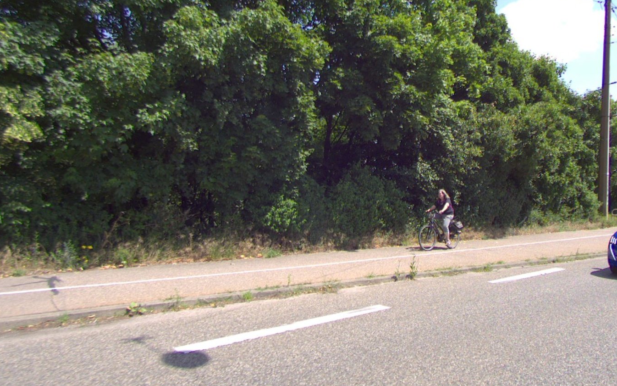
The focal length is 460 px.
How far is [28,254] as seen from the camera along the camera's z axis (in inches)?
346

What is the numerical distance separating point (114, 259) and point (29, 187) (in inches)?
81.6

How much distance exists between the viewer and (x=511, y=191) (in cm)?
1844

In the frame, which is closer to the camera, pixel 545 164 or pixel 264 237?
pixel 264 237

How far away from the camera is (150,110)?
30.5 ft

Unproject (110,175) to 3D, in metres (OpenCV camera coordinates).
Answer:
(-4.14, -0.35, 9.70)

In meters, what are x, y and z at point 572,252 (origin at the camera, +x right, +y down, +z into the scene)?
(7.34, 1.58, 12.35)

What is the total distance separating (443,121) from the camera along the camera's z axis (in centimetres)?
1503

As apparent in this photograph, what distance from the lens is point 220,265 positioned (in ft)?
31.1

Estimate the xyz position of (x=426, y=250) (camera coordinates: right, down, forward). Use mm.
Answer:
(3179, 1500, 12159)

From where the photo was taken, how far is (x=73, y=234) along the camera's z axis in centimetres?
964

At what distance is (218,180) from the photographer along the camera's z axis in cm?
1058

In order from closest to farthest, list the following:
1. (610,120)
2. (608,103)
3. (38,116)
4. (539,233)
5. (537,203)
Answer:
(38,116) < (539,233) < (537,203) < (608,103) < (610,120)

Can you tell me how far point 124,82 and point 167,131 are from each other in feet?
4.05

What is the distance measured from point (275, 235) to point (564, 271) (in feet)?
21.9

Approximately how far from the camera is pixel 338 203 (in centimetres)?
1244

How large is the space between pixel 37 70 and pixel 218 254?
495 centimetres

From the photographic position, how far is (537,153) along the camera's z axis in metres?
16.1

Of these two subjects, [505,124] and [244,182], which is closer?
[244,182]

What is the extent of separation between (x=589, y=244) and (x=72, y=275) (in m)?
14.7

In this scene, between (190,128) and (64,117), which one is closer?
(64,117)

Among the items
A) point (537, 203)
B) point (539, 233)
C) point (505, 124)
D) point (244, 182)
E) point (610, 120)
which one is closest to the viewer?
point (244, 182)

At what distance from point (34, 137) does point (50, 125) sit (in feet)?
3.69
